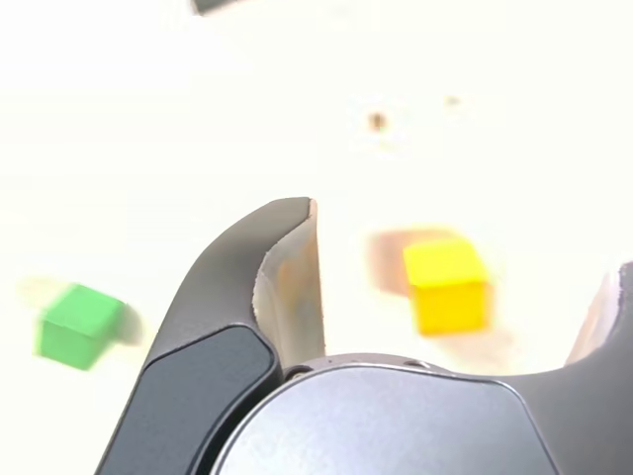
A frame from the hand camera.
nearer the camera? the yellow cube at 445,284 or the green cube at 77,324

The yellow cube.

